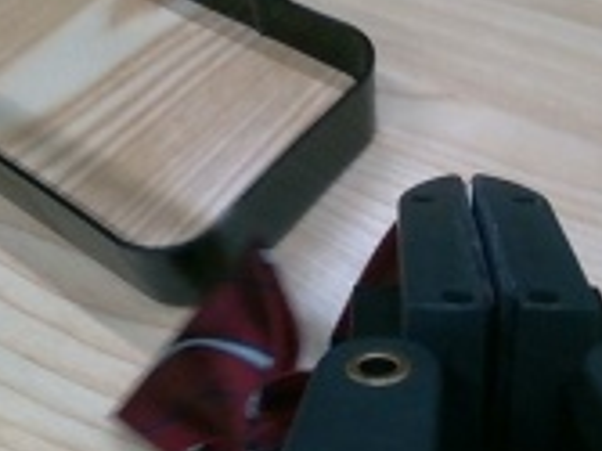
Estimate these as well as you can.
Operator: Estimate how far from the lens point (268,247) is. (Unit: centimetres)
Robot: roughly 23.2 centimetres
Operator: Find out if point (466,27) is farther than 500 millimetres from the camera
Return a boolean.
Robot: false
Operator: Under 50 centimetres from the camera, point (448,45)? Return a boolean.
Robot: true
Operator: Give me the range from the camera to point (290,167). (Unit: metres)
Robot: roughly 0.220 metres
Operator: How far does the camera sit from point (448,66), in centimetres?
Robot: roughly 27.0 centimetres
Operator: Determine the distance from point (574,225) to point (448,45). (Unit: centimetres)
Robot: roughly 8.8 centimetres
